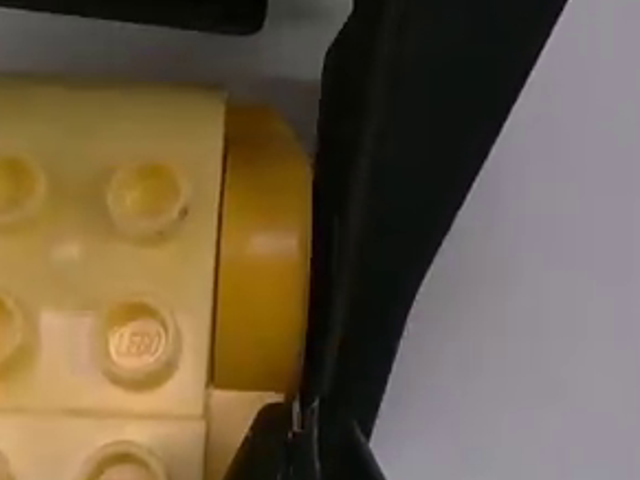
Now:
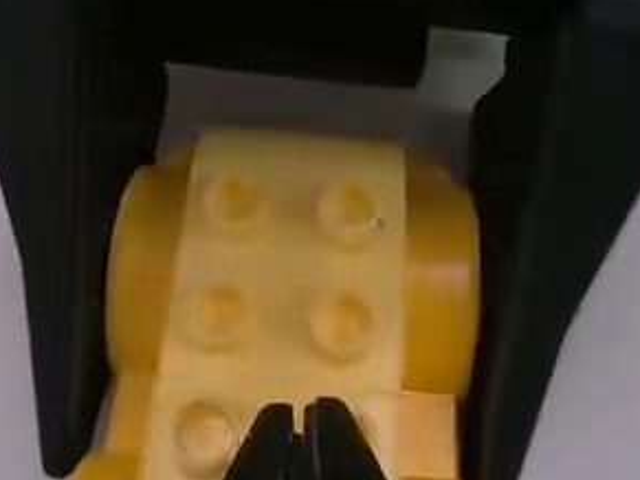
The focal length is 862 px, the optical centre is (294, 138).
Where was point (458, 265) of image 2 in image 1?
[274, 214]
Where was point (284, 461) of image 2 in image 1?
on the gripper
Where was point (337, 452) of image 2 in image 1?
on the gripper
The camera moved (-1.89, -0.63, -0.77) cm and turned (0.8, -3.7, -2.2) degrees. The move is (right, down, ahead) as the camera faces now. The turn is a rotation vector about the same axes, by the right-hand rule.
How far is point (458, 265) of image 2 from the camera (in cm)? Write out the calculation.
Match in image 1: (274, 214)
Lens distortion: small
Corrected for the turn = (274, 214) rotated by (-0.8, 3.7, 2.2) degrees = (327, 226)
Parallax in x = 327 - 458 = -131 px
Pixels from centre = 327 - 294 = 33 px
Depth = (focal length · move right - pixels from centre · move ahead) / parallax = (862 · (-1.89) - 33 · (-0.77)) / (-131) = (-1629.18 - (-25.41)) / (-131) = -1603.77 / (-131) = 12.2 cm
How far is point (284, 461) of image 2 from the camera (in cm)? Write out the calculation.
Match in image 1: it moves with the camera, so can't triangulate
Depth by eye ≈ 7.7 cm
